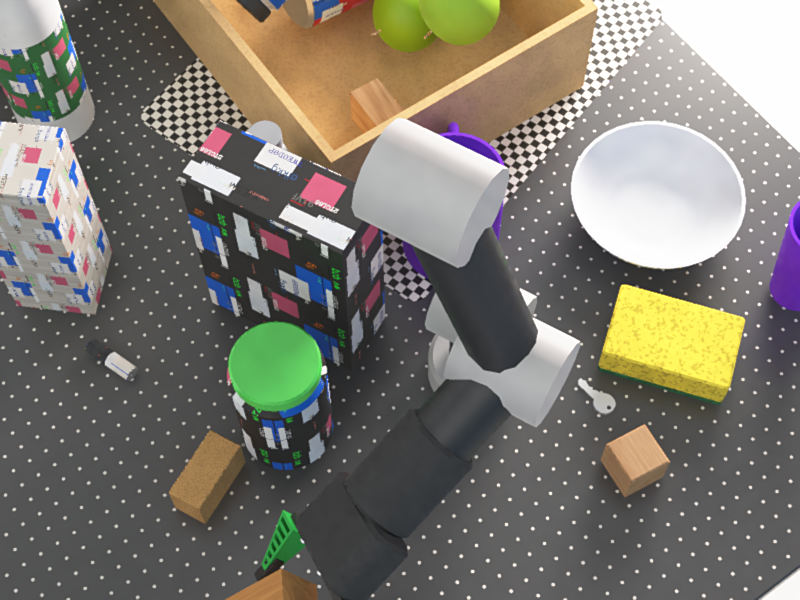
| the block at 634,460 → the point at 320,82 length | 506 millimetres |
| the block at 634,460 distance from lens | 1115 millimetres |
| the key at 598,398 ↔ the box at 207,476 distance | 350 millimetres |
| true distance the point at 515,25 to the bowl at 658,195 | 246 millimetres |
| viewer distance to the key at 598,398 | 1180 millimetres |
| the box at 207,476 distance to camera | 1109 millimetres |
